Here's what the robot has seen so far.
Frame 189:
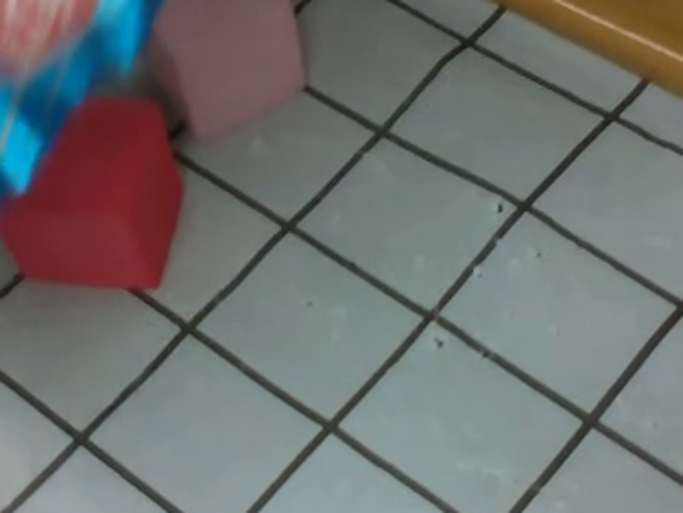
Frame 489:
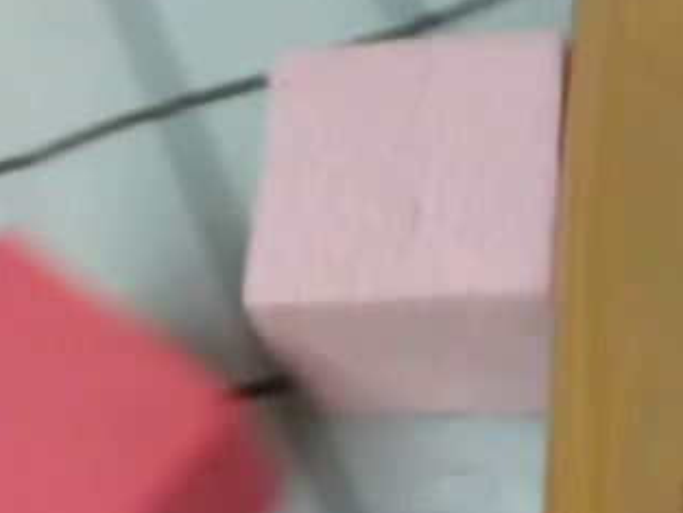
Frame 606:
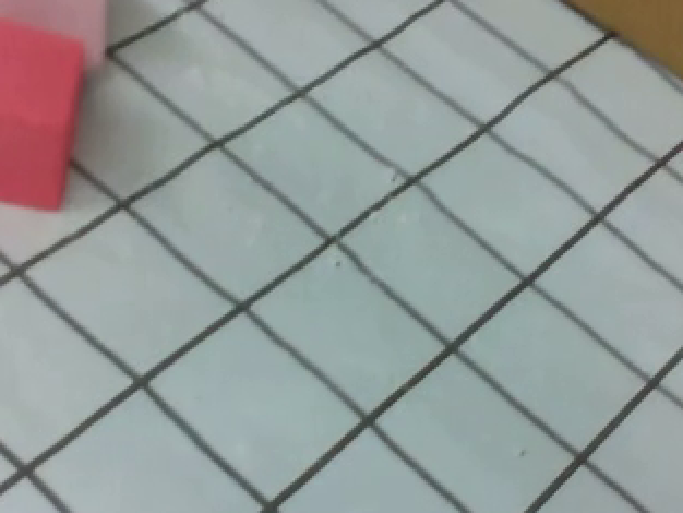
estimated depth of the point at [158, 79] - 416 mm
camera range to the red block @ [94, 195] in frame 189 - 317 mm
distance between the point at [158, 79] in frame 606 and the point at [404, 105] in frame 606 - 81 mm
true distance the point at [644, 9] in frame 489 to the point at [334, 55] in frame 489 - 38 mm
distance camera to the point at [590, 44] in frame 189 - 374 mm
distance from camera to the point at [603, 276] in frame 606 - 415 mm
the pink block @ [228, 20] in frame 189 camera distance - 348 mm
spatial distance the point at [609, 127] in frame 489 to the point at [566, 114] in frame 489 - 13 mm
